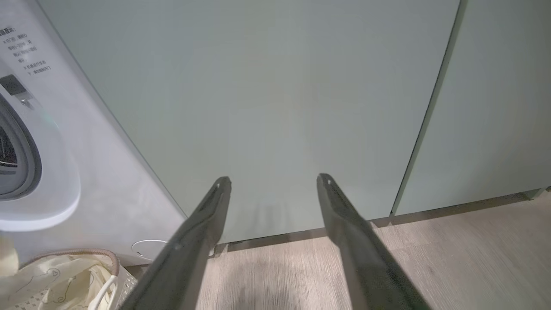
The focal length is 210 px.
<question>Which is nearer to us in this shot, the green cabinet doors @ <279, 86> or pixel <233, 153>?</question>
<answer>The green cabinet doors @ <279, 86>.</answer>
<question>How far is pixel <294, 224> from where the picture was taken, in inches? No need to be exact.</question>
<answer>Approximately 18 inches.</answer>
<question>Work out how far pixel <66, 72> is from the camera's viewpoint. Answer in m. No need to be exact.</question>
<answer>Approximately 0.22 meters.</answer>
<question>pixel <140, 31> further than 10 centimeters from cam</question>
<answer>Yes.</answer>
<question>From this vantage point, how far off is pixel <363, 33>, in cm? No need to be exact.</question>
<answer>Approximately 22 centimeters.</answer>
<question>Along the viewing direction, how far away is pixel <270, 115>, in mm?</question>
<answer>Approximately 275 millimeters.</answer>
